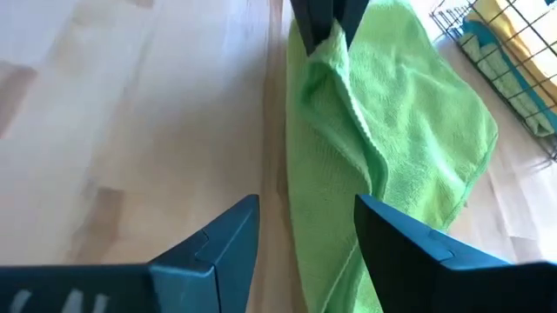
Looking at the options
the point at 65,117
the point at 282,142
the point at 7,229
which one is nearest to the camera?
the point at 7,229

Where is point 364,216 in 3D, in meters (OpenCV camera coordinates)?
(0.028, 0.020, 0.095)

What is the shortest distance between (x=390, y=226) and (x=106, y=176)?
13.0 cm

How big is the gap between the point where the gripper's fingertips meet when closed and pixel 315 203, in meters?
0.042

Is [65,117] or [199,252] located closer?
[199,252]

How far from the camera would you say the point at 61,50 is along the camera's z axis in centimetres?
15.3

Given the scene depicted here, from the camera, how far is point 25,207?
119mm

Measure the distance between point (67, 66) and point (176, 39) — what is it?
0.214ft

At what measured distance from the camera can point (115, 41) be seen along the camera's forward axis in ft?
0.554

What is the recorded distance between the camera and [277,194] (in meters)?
0.170

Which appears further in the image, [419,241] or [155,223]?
[155,223]

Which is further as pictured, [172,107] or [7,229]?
[172,107]

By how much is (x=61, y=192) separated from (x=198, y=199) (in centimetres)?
6.1

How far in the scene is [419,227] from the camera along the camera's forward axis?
7.6 cm

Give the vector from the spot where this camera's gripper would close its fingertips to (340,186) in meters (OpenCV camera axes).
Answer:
(0.020, -0.004, 0.037)

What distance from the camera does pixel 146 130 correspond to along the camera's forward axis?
0.154 meters

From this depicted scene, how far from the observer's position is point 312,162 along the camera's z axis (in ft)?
0.506

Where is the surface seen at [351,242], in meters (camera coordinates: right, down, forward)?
(0.033, 0.041, 0.136)

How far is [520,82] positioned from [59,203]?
436 millimetres

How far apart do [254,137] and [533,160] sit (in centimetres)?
32.8

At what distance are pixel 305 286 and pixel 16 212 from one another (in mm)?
134

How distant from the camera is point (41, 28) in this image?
154 mm

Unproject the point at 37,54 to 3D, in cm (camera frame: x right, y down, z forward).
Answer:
(-12.9, -5.4, 14.7)

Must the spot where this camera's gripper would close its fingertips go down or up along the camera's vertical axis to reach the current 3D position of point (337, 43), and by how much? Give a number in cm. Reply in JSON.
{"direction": "up", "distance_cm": 7.4}

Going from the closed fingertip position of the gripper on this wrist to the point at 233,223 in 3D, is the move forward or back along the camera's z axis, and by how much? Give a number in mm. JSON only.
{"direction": "back", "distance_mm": 31}

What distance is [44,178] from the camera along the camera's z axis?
126 mm

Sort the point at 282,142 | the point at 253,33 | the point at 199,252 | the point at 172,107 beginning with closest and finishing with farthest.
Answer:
1. the point at 199,252
2. the point at 172,107
3. the point at 282,142
4. the point at 253,33
